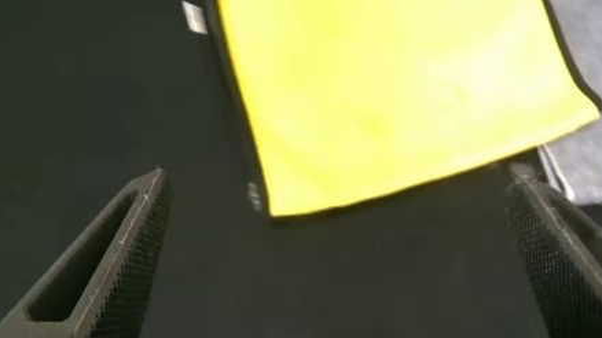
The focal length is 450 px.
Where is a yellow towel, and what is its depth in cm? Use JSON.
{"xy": [396, 84], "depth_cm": 38.4}
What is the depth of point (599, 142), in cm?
39.2
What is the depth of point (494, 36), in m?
0.39
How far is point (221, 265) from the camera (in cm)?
36.5
